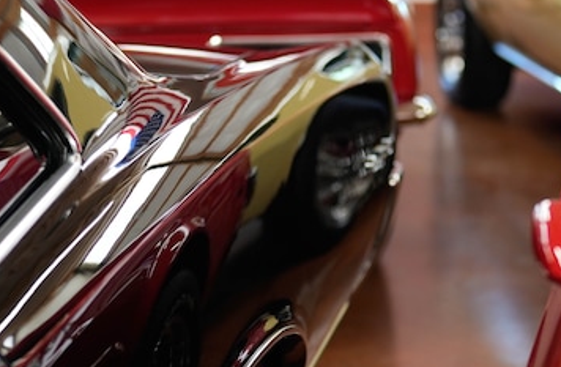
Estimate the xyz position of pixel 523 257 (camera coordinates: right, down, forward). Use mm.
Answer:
(730, 222, 4744)

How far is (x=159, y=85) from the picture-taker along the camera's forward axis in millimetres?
2463

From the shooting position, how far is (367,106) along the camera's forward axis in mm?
3147

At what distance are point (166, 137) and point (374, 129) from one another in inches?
38.7

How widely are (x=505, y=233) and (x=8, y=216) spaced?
10.6 ft

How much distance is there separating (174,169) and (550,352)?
57 cm

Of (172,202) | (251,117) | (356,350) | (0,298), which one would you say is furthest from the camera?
(356,350)

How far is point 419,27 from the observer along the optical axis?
8.62 m

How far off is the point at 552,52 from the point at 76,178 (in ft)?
11.3

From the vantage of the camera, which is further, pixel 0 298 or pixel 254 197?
pixel 254 197

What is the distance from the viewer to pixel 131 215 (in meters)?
2.02

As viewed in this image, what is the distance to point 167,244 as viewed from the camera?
6.73ft

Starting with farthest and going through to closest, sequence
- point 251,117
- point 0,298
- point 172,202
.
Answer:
1. point 251,117
2. point 172,202
3. point 0,298

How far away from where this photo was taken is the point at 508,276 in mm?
4586

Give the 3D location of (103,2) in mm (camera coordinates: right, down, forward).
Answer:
(-443, -453, 3941)

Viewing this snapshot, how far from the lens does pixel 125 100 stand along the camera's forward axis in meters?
2.30

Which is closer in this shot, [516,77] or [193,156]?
[193,156]

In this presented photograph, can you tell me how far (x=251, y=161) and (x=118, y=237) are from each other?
49 centimetres

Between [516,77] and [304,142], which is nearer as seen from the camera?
[304,142]

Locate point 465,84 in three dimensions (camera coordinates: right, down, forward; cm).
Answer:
(76, -41, 651)

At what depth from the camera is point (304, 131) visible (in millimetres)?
2711

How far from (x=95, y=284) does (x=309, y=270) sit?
823 mm

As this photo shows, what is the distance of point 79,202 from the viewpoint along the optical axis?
6.54 ft
